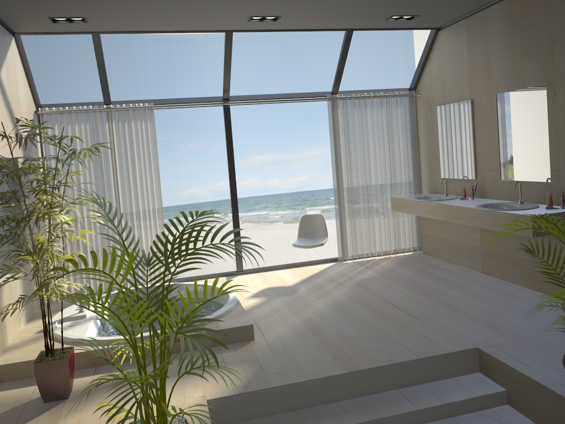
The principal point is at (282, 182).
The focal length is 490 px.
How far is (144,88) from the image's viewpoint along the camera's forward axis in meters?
15.3

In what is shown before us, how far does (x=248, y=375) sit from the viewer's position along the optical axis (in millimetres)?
3152

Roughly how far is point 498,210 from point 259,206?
12384 mm

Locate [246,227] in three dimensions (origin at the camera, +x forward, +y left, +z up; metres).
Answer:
(16.33, 1.19, -1.51)

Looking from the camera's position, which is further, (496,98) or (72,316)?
(496,98)

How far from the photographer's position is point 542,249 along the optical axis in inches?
111

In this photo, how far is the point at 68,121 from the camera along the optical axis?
17.4 ft

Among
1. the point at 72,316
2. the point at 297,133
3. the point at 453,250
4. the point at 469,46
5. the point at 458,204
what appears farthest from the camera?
the point at 297,133

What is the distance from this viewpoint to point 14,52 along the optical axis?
15.1ft

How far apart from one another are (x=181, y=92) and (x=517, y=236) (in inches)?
506

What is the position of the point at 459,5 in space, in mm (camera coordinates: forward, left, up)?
(4869, -1768, 1768)

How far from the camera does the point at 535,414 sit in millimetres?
2829

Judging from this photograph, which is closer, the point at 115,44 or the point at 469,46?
the point at 469,46

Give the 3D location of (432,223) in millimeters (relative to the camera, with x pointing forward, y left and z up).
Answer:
(6017, -1852, -507)

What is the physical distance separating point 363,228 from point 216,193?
10.4 m

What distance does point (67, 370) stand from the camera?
2.99m

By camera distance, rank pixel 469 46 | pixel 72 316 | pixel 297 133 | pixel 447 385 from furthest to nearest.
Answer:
1. pixel 297 133
2. pixel 469 46
3. pixel 72 316
4. pixel 447 385

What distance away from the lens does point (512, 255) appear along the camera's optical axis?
4678 mm

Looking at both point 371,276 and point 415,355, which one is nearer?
point 415,355

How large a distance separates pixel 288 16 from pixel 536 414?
383 centimetres

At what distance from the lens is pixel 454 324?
377 cm

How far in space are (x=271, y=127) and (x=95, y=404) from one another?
13725 millimetres

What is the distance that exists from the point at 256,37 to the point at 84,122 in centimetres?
1155
